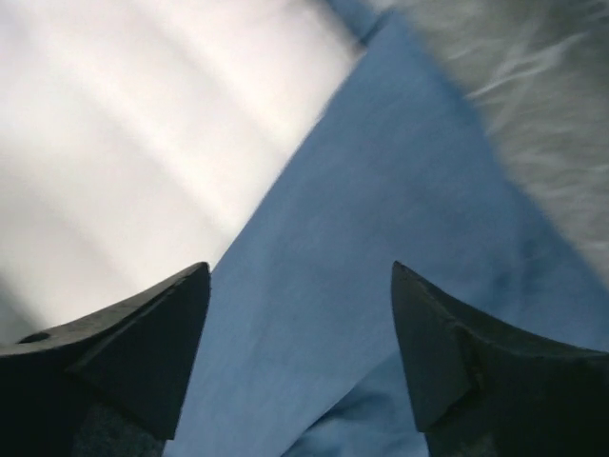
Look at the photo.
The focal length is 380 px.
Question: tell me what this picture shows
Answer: a blurry close-up of a blue cloth between a puffy white surface and a grey patterned one, with two dark gripper fingers at the bottom.

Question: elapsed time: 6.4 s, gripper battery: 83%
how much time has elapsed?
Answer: 6.4 seconds

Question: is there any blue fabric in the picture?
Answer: yes, there's a blue piece of fabric in the middle.

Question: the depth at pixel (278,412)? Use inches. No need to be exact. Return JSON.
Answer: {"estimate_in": 10}

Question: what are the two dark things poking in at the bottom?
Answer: they look like the fingers of the gripper.

